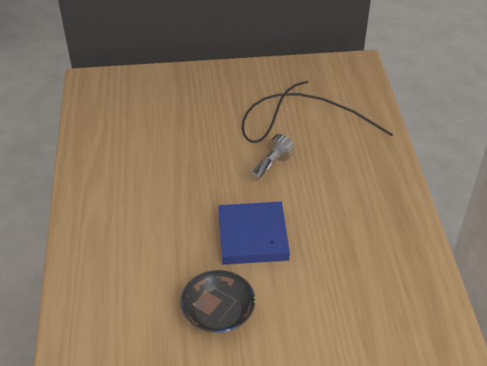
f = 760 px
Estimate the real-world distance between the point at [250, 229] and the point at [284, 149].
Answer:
15.0 cm
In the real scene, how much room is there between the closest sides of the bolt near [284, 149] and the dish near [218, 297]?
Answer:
16.6 cm
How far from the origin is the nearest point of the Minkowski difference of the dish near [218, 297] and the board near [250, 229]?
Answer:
2.4 cm
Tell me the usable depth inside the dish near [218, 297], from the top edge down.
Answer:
1.8 cm
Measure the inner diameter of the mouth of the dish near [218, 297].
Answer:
8.7 cm
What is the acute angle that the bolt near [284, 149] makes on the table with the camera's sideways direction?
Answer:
56°
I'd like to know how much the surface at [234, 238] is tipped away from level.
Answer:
0°
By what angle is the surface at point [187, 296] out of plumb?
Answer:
37°
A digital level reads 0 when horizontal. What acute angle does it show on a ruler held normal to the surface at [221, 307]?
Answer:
90°
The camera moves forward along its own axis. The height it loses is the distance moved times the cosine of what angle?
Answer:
44°
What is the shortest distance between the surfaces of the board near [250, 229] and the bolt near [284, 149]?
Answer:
4.2 cm
